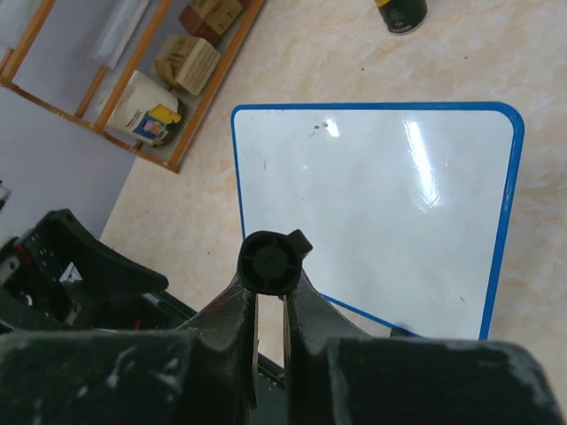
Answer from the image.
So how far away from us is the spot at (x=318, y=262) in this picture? The camera is 0.382 m from the spot at (x=318, y=262).
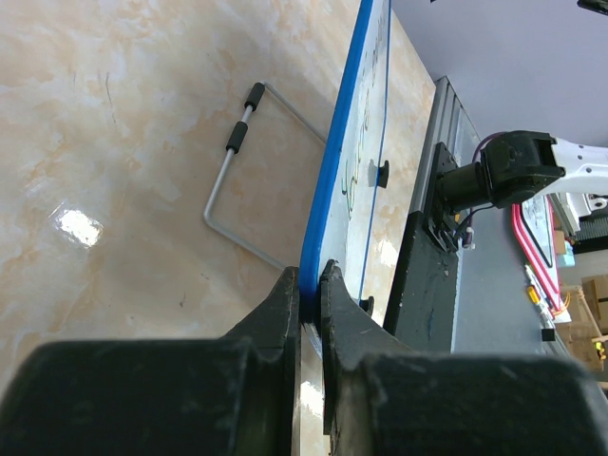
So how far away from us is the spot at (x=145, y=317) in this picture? The camera is 0.208 m from the spot at (x=145, y=317).
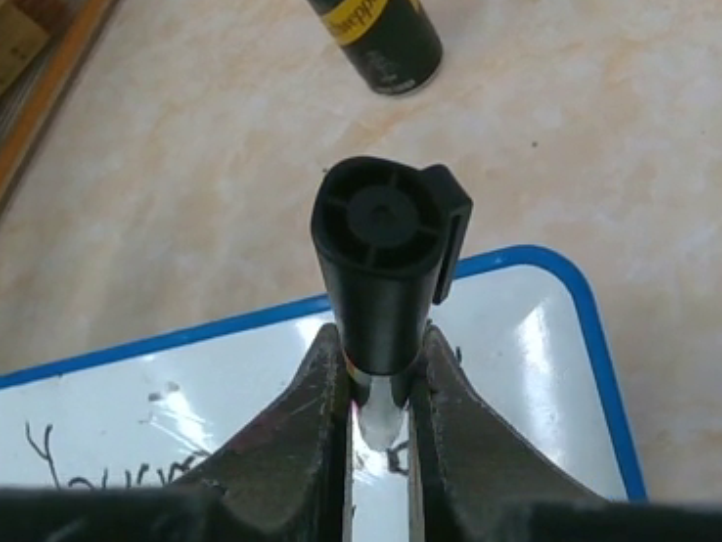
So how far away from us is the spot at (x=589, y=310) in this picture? The camera is 0.225 m from the spot at (x=589, y=310).
